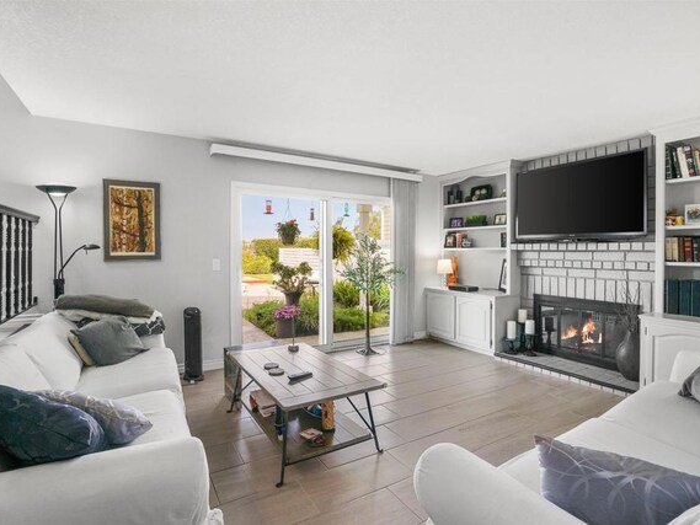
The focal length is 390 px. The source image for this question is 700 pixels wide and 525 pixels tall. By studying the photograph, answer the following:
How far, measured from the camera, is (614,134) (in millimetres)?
3702

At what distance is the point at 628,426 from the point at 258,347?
2.64 meters

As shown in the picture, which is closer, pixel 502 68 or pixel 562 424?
pixel 502 68

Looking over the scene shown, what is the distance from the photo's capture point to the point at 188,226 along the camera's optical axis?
4082mm

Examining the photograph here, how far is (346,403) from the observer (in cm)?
328

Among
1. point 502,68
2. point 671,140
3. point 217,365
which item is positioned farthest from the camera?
point 217,365

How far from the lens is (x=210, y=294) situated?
4.21m

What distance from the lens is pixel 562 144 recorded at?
408 cm

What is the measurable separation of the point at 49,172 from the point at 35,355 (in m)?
2.09

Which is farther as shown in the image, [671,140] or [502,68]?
[671,140]

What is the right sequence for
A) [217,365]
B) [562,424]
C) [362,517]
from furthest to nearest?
[217,365], [562,424], [362,517]

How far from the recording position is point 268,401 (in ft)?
9.28

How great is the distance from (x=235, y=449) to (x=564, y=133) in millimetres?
3893

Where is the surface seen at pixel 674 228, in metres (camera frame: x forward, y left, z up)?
(3.38, -2.87, 0.30)

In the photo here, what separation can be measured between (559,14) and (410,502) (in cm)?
253

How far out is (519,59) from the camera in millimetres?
2311

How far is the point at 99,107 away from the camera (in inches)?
127

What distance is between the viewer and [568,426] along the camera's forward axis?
9.30ft

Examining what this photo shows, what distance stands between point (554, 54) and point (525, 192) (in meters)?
2.57

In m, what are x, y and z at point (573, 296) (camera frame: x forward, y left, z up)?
(4.42, -2.57, -0.39)

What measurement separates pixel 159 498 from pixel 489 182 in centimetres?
525

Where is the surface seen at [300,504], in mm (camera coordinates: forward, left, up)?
(1985, 247, -1224)

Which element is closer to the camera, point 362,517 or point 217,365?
point 362,517
